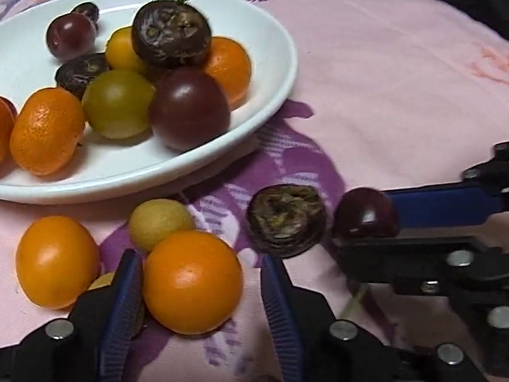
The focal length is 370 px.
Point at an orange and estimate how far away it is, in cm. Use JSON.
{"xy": [193, 272], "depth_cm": 11.9}
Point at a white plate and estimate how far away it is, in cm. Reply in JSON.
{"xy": [8, 62], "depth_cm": 26.5}
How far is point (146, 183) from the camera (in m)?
0.153
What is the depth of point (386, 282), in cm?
11.6
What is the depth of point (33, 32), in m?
0.286
